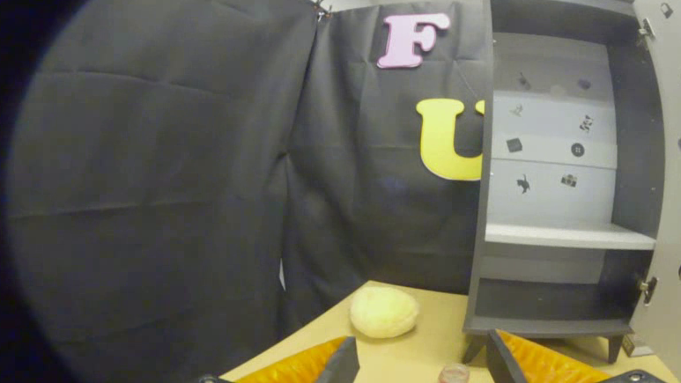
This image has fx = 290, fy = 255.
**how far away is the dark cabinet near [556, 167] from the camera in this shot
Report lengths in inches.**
Approx. 22.7 in

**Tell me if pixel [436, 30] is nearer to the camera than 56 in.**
Yep

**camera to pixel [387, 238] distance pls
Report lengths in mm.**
Approx. 946 mm

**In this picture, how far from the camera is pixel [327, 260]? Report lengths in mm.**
Approx. 1067 mm

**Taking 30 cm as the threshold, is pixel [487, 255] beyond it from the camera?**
Yep

